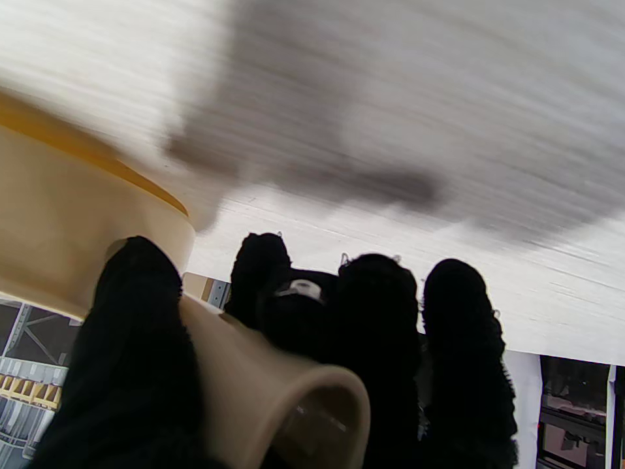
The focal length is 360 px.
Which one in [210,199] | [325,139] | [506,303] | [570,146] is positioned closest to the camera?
[570,146]

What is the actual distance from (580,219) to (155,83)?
115 millimetres

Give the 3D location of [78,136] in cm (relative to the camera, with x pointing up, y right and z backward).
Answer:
(3.5, -8.4, -13.1)

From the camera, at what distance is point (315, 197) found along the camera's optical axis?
13.1cm

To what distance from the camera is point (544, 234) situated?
0.357 feet

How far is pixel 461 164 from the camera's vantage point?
0.084 meters

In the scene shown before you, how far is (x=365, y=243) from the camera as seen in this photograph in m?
0.172

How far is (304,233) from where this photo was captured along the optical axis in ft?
0.597

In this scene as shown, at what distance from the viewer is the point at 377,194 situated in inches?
4.49

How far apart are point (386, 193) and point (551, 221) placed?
0.048 metres

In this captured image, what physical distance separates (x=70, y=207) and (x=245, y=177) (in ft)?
0.182

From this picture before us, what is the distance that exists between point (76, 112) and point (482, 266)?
0.542ft

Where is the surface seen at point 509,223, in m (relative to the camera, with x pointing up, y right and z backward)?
(0.004, 0.061, -0.108)

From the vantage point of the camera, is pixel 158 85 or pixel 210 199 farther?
pixel 210 199

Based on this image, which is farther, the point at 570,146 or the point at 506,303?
the point at 506,303

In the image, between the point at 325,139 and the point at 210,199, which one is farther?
the point at 210,199

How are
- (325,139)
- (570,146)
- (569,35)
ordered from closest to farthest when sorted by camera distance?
(569,35) → (570,146) → (325,139)

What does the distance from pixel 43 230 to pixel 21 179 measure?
1.6 centimetres

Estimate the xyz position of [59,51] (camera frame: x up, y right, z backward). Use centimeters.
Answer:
(4.2, -5.8, -8.4)

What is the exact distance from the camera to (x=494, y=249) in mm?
134

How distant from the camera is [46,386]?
26.24 inches

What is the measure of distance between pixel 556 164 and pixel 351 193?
0.195 feet

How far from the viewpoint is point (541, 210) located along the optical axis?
0.310 feet
